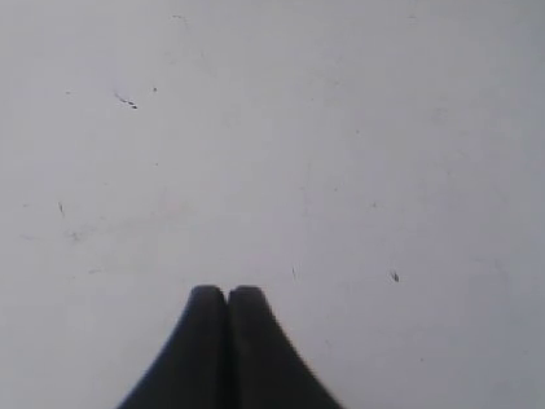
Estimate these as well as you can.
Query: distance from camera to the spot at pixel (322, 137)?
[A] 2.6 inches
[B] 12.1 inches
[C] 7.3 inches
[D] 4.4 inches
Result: [B] 12.1 inches
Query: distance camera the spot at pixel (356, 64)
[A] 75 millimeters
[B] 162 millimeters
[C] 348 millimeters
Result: [C] 348 millimeters
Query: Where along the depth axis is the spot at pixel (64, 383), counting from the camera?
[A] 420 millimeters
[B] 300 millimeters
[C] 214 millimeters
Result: [C] 214 millimeters
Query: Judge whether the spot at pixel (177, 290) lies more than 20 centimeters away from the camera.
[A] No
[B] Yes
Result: [B] Yes
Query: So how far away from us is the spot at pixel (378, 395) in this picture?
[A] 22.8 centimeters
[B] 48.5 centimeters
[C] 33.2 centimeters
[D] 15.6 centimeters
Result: [A] 22.8 centimeters
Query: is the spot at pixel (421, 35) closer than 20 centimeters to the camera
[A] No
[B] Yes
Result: [A] No
